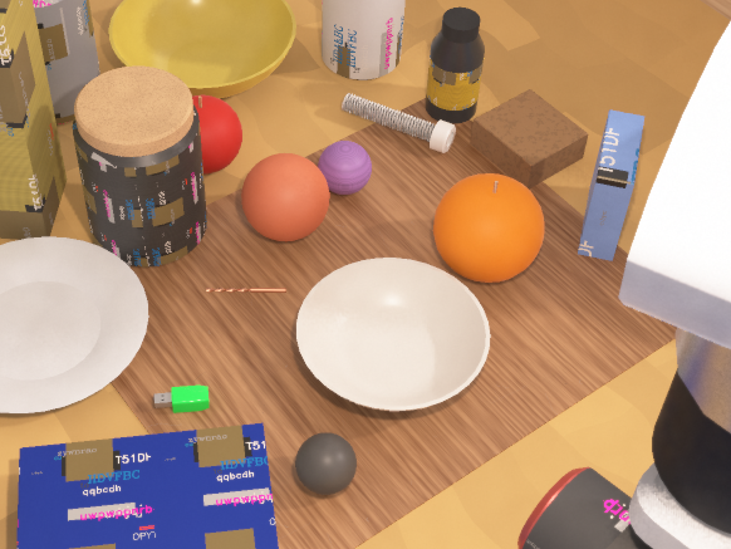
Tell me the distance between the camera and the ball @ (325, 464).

about 789 mm

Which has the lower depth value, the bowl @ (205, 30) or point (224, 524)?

point (224, 524)

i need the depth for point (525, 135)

about 1009 mm

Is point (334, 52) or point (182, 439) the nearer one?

point (182, 439)

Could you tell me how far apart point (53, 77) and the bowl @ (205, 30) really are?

about 174 mm

